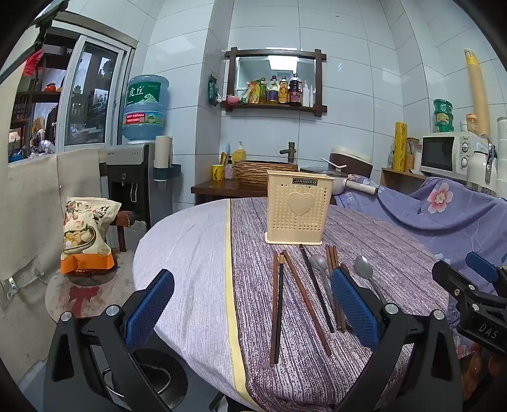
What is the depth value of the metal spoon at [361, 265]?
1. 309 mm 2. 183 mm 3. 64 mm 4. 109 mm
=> 1
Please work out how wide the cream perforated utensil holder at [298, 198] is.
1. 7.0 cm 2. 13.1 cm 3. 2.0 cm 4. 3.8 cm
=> 2
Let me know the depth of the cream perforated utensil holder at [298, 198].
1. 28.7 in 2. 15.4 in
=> 2
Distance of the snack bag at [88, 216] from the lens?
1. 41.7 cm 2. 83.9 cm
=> 1
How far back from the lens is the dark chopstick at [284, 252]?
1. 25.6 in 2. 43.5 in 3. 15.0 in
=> 3
